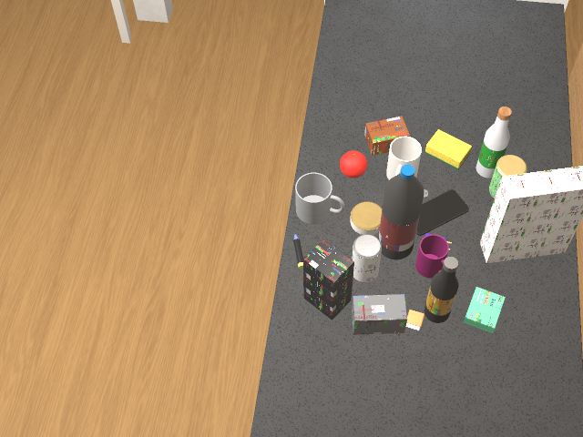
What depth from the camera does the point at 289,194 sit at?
10.258 feet

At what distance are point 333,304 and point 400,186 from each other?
30.8 centimetres

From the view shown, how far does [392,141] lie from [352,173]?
0.476 feet

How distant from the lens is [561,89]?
229.3cm

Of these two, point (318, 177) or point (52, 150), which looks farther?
point (52, 150)

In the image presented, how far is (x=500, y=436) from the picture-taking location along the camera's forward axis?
1.763m

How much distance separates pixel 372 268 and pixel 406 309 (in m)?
0.131

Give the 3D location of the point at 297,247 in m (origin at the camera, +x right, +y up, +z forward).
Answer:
(0.015, -0.070, 2.012)

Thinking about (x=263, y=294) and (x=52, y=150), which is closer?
(x=263, y=294)

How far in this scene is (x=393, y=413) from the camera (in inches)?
70.68

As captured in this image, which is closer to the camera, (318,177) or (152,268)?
(318,177)

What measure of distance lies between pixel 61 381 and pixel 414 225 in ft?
4.736

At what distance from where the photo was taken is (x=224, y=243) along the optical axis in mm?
3013

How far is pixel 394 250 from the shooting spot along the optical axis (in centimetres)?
197.1

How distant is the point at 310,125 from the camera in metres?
2.241

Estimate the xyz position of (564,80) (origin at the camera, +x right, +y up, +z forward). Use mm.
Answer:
(769, 389, 2311)

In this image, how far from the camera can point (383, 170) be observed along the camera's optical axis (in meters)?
2.153
